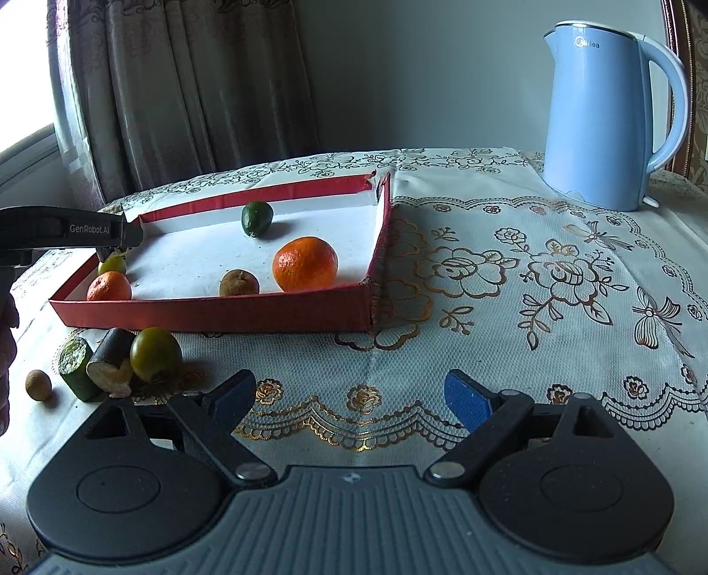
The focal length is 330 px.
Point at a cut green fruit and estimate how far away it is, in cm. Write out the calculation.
Pixel: (256, 214)
Opposite edges: (241, 219), (272, 219)
Size in the image = 272 - 241 = 31 px
Physical size ~ 3.0 cm
Depth = focal length * physical size / size in the image = 330 * 3.0 / 31 = 31.9 cm
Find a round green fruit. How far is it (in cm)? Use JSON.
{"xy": [155, 354], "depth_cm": 16.7}
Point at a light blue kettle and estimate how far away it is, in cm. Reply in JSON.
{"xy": [601, 160], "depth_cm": 27.7}
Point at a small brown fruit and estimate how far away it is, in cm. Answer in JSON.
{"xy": [239, 282], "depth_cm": 21.2}
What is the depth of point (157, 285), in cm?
27.1
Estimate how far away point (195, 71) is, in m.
0.713
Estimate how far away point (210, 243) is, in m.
0.322
